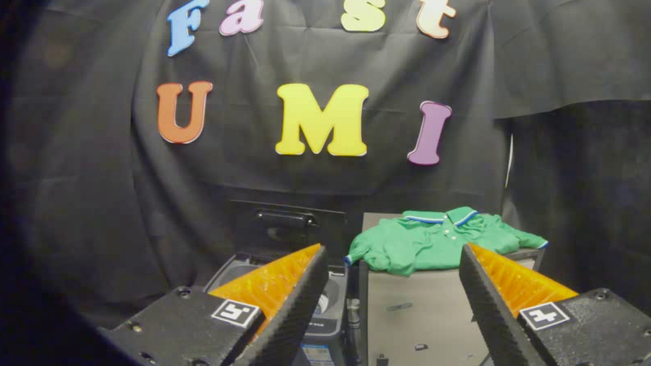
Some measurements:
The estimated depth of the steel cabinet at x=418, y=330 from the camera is 18.4 inches.
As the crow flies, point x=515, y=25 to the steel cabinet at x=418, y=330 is 49.7 inches.
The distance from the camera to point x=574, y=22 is 13.5 inches.
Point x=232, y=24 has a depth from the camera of 36.2 inches.
